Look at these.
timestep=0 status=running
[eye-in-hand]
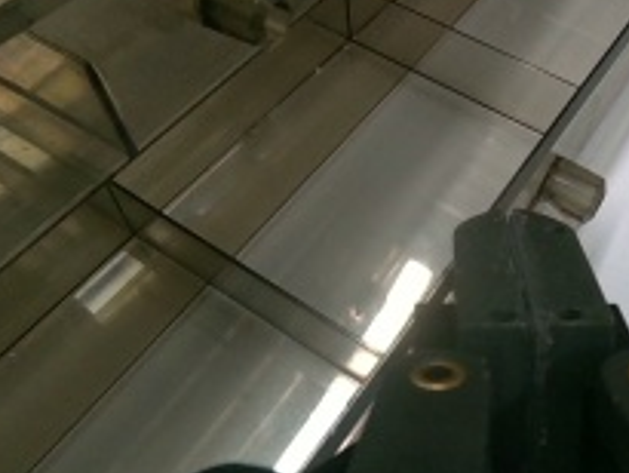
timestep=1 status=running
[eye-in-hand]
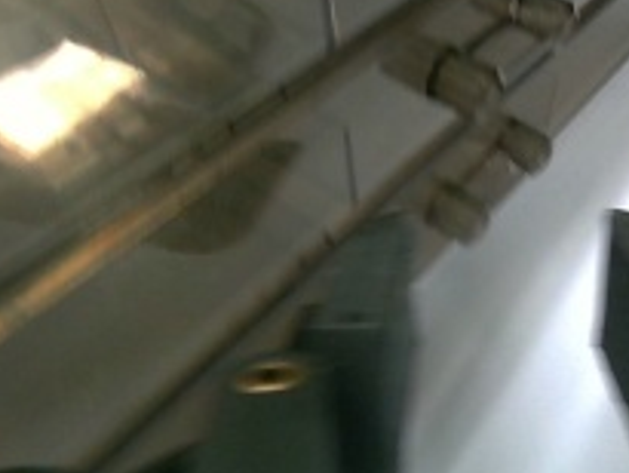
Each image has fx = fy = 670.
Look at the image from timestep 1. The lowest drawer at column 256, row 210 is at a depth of 0.096 m.
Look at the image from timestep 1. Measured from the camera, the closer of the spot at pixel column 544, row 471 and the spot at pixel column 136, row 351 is the spot at pixel column 136, row 351.
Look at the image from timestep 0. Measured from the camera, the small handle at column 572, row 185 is 0.120 m away.
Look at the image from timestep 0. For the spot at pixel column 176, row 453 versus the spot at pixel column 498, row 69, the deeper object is the spot at pixel column 498, row 69.
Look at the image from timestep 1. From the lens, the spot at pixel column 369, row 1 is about 0.093 m away.
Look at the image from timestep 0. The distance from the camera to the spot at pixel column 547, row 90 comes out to 0.159 m.
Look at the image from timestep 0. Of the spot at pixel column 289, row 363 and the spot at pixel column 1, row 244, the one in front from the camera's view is the spot at pixel column 1, row 244.
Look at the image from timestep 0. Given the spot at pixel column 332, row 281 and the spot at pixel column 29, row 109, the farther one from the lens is the spot at pixel column 332, row 281.
